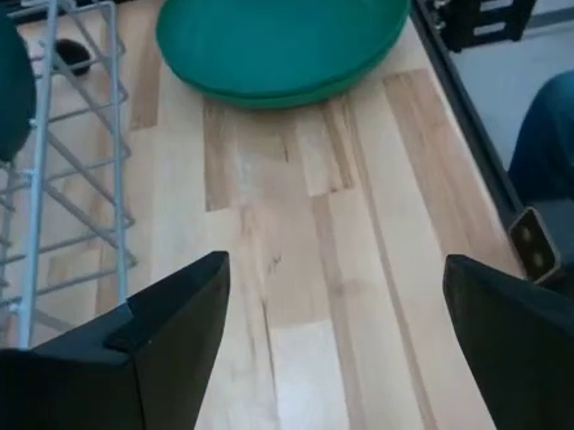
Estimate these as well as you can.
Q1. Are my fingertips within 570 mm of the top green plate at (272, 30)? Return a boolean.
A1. True

